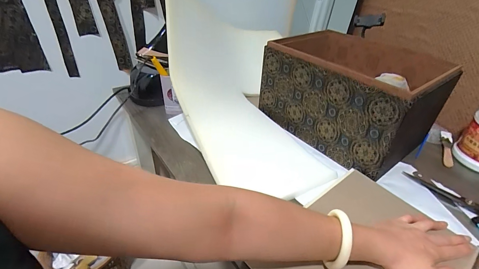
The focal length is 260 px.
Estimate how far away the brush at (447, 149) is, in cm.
66.1
